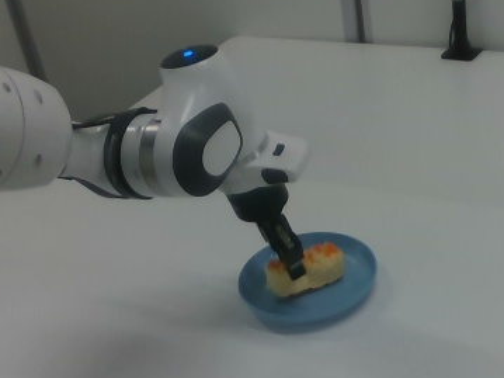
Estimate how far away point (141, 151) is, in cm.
92.9
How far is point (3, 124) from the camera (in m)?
0.694
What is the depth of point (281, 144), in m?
1.042
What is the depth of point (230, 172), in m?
1.027
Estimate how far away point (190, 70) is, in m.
0.943
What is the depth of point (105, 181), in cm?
96.8
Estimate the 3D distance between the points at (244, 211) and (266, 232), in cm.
5.1
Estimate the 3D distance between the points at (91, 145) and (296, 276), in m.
0.346
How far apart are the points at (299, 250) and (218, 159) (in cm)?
21.2
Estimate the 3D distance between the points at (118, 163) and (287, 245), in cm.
24.6
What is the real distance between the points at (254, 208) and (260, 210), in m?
0.007
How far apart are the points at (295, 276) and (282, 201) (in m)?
0.130
